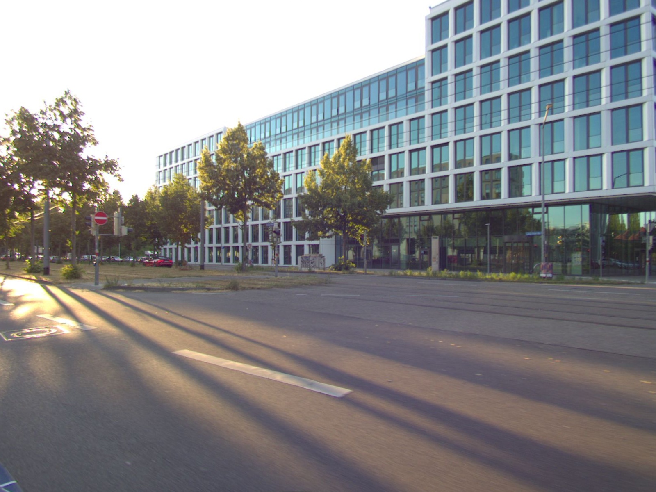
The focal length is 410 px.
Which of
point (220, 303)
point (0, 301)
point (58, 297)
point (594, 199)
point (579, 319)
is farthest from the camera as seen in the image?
point (594, 199)

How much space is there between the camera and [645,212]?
43706 millimetres

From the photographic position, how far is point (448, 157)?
144 feet

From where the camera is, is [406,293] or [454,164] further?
[454,164]

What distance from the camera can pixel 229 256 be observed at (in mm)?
70374

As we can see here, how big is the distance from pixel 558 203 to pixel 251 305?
1410 inches

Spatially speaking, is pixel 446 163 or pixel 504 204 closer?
pixel 504 204

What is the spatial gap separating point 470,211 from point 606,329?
1521 inches

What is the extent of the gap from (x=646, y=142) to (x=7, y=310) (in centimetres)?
4092

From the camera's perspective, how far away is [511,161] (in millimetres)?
39664

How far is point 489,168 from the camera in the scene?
134 feet

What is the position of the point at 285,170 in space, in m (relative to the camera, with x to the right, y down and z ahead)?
(-6.54, -11.20, 62.01)

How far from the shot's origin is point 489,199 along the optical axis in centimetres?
4122

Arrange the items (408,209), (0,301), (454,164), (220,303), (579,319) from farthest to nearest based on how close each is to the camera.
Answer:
1. (408,209)
2. (454,164)
3. (0,301)
4. (220,303)
5. (579,319)

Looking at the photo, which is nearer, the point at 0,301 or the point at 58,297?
the point at 0,301

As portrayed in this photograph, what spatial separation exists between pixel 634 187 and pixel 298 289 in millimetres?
31080

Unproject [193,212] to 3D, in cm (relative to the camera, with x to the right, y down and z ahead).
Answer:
(-1150, -282, 3423)

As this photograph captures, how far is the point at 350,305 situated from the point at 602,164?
110 ft

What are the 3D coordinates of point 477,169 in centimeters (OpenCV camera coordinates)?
(1476, -734, 4162)

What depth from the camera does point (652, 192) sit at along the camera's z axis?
1297 inches

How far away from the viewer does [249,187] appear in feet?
91.8

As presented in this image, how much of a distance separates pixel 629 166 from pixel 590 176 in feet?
8.69

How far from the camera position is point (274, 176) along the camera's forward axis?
96.4 ft
